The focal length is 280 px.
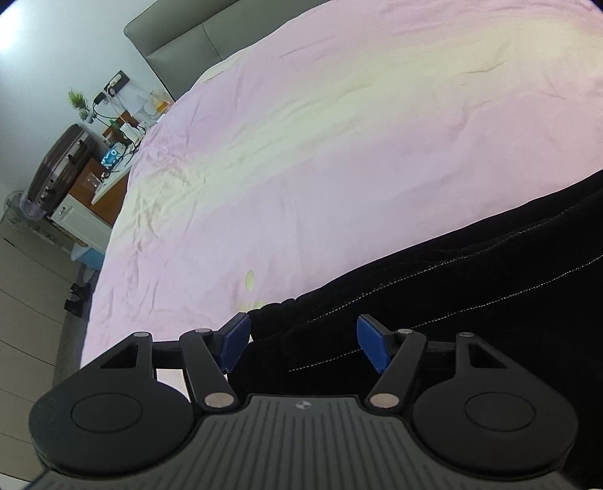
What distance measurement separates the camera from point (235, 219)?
1.324ft

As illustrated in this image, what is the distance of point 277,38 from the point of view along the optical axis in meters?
0.572

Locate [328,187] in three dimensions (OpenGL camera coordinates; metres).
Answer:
(0.029, 0.079, -0.352)

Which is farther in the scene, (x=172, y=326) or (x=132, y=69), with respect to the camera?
(x=132, y=69)

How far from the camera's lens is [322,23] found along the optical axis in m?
0.523

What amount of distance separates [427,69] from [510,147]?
226mm

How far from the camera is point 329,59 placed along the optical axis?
49.1cm

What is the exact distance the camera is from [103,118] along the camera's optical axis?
1.227 metres

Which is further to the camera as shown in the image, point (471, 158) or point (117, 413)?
point (471, 158)

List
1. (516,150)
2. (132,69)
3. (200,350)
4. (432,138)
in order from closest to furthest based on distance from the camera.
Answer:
(200,350)
(516,150)
(432,138)
(132,69)

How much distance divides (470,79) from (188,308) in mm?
556

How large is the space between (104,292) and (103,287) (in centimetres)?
1.5

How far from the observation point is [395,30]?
44.5 cm

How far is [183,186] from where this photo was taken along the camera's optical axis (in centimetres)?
54.4

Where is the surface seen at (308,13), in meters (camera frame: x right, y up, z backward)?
(0.006, 0.640, -0.559)

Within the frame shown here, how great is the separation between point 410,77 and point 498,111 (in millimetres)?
169

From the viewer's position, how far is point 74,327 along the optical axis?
1.860 m

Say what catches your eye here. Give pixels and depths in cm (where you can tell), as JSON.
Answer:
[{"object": "small green plant", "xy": [77, 100]}, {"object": "bed", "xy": [339, 151], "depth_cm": 37.8}, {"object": "dark suitcase", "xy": [62, 166]}, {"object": "grey padded headboard", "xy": [181, 42], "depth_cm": 84.9}]
